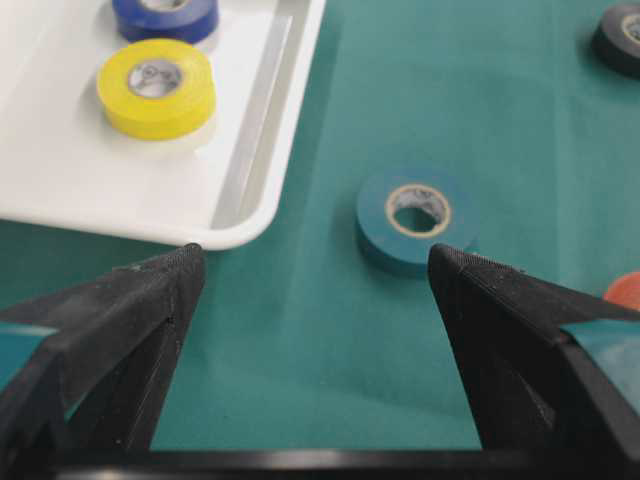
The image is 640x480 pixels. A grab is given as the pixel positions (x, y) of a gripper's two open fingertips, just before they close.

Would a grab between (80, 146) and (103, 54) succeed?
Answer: No

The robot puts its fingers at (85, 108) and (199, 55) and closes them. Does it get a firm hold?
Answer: Yes

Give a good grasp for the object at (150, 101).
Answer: [[90, 108], [224, 85]]

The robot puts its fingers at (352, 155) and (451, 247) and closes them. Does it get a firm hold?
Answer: No

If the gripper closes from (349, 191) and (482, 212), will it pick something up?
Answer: Yes

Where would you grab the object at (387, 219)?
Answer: [[342, 202], [488, 243]]

